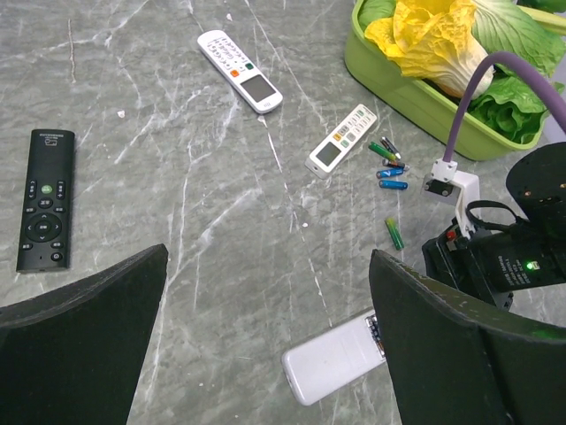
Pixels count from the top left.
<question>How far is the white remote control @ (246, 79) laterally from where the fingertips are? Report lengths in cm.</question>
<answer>4.7 cm left</answer>
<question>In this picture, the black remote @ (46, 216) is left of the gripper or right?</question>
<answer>left</answer>
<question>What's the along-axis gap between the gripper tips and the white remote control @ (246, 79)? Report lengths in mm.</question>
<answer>roughly 358 mm</answer>
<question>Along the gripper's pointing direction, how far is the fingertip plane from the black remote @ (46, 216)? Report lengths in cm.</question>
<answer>roughly 12.3 cm</answer>
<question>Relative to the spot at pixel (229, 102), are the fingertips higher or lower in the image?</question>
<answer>lower</answer>
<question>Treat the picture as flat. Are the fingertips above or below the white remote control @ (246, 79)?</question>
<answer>below</answer>
